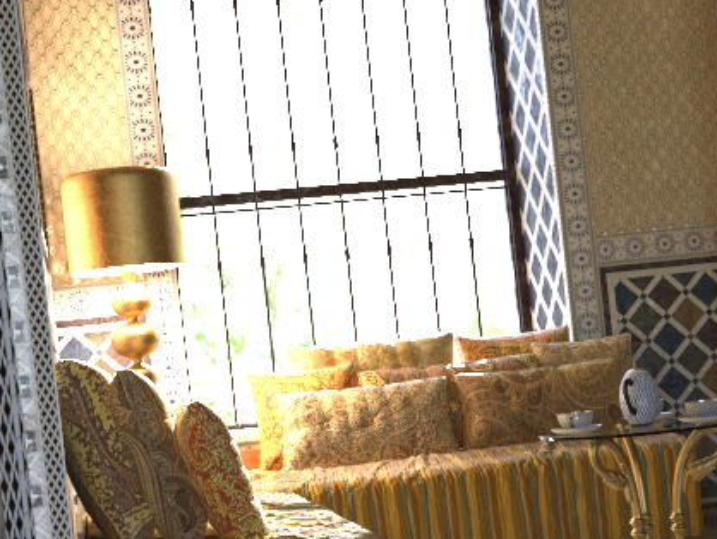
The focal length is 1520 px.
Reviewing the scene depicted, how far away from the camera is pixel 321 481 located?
30.8 feet

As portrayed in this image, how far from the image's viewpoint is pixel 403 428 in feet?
32.6

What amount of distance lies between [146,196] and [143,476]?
361 cm

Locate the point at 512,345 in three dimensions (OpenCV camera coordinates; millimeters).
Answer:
(1085, 543, 10752)

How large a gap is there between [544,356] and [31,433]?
5690 mm

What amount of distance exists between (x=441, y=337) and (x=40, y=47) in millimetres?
3422

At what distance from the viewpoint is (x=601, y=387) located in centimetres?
1024

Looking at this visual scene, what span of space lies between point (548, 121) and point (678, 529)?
14.1ft

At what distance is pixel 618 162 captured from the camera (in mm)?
11181

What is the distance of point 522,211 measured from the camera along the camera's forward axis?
11978 mm

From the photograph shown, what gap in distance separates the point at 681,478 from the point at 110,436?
121 inches

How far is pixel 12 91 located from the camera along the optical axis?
5477 millimetres

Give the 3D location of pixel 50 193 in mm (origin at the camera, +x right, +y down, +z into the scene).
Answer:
(-2113, -520, 10431)

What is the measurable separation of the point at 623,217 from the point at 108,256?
12.9ft

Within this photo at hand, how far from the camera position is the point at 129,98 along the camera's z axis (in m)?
10.6

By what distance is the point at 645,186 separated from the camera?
11219 mm

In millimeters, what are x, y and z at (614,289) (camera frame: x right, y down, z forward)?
(1868, 148, 11116)

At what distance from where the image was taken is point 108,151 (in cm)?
1053
